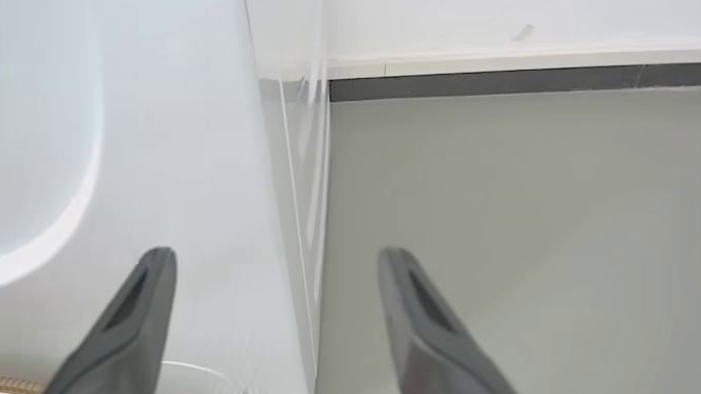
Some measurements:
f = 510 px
which of the dark skirting located at (541, 77) and the machine located at (146, 124) does the camera see from farther away the dark skirting
Depth estimate for pixel (667, 293), please. Use cm. 63.3 centimetres
I want to know how far pixel (631, 267) is from the camera. Use cm. 66.0 centimetres
Guess how far pixel (439, 376) is from the lens. Use cm. 8.6 centimetres
Tell me how far into the scene pixel (512, 22) sits, measured from the camera. Use cm. 84.3 centimetres
Which one's nearer, pixel (405, 171) or pixel (234, 311)? pixel (234, 311)
